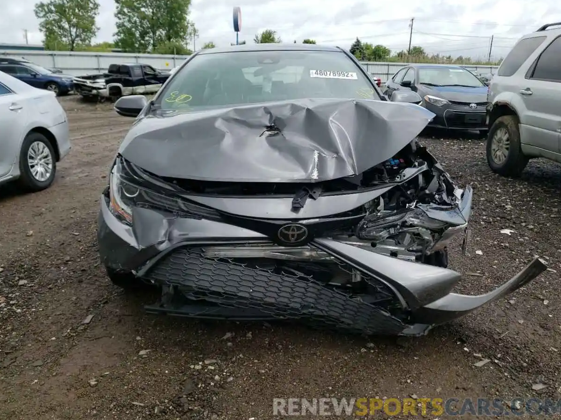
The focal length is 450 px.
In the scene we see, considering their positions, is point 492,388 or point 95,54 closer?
point 492,388

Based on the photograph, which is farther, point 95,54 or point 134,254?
point 95,54

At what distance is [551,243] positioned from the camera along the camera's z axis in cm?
402

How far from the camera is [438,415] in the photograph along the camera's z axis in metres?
2.09

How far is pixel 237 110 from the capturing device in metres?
2.73

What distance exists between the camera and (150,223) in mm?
2314

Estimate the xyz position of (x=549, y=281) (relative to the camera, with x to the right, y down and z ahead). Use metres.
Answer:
(2.00, 0.53, 3.37)

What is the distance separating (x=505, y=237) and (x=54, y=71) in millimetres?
23602

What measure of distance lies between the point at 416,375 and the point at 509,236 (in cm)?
243

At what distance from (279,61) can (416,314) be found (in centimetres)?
248

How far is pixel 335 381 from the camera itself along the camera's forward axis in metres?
2.29

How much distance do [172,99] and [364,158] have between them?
1832mm

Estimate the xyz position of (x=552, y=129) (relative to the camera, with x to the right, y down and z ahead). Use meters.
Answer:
(3.07, -0.91, 5.12)

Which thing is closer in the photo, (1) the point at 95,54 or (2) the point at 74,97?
(2) the point at 74,97

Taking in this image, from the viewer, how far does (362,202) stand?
229 cm

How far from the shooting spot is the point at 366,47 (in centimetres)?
4608

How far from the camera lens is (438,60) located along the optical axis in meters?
31.0

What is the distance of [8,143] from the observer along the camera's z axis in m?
4.93

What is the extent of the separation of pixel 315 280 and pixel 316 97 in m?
1.71

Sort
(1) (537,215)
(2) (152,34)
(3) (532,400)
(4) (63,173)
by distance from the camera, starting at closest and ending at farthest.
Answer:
(3) (532,400), (1) (537,215), (4) (63,173), (2) (152,34)

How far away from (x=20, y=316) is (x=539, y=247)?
4.05 m

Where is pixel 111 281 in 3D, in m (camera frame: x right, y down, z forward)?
(-1.18, 0.50, 3.17)

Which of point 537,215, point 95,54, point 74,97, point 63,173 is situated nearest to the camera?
point 537,215
